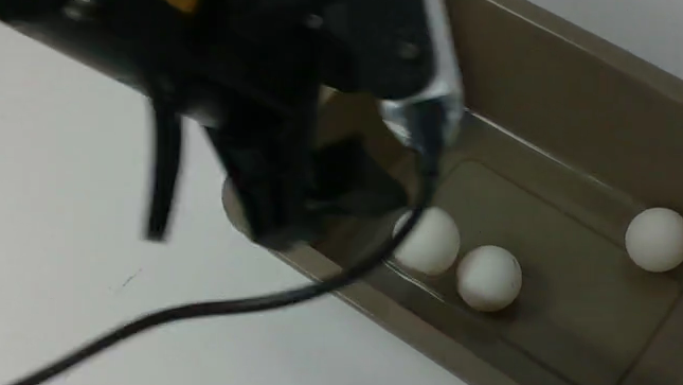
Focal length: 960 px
For this image, determine the depth of pixel (243, 345).
[1] 0.375 metres
[2] 0.596 metres
[3] 0.236 metres
-> 2
How far away from the viewer does pixel (130, 351) sit?
[1] 1.021 metres
[2] 0.601 metres
-> 2
Next, the distance between pixel (243, 345) and pixel (527, 225).
[1] 0.199 metres
[2] 0.344 metres
[3] 0.115 metres
-> 1
Please determine how far apart pixel (331, 234) and pixel (130, 351) are.
[1] 0.143 metres
[2] 0.090 metres
-> 1
How far does the camera sit from pixel (189, 87)?
[1] 0.320 metres
[2] 0.637 metres
-> 1
Length of the straight line joining pixel (662, 308) and pixel (425, 304)?
[1] 0.099 metres
[2] 0.043 metres
[3] 0.065 metres
[4] 0.150 metres
-> 4
